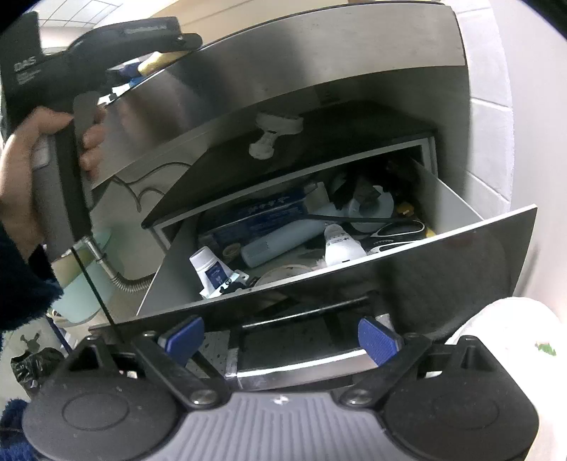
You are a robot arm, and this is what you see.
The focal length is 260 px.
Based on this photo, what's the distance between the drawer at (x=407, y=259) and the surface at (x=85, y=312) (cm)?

78.8 centimetres

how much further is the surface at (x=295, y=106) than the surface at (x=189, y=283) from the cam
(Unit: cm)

23.2 centimetres

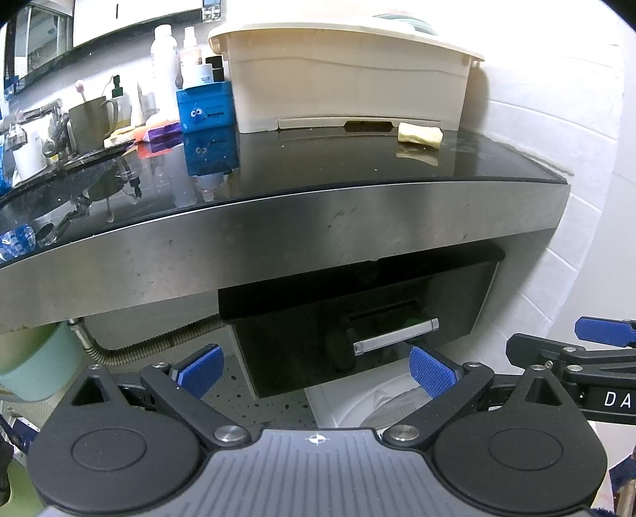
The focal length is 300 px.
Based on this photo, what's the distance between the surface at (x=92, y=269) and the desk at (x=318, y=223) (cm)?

18.0 centimetres

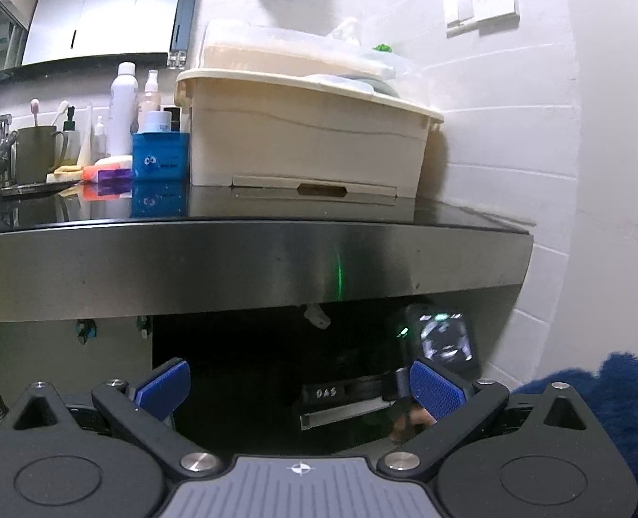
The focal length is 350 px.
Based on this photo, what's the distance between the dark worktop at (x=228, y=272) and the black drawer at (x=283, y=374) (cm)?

18.9 centimetres

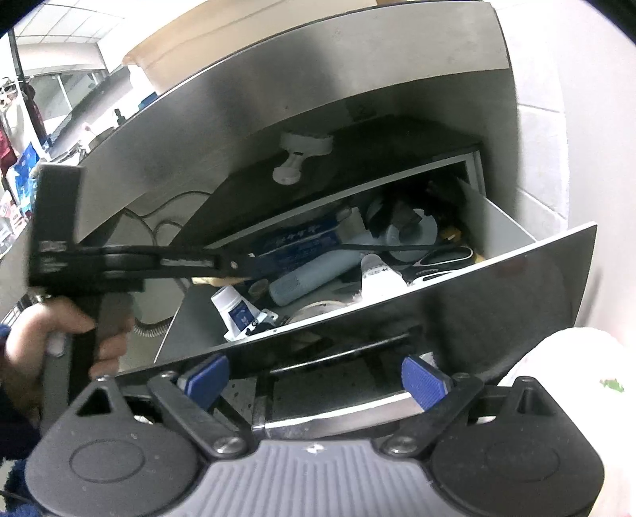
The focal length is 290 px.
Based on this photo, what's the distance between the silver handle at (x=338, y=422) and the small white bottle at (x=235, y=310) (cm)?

21.0 centimetres

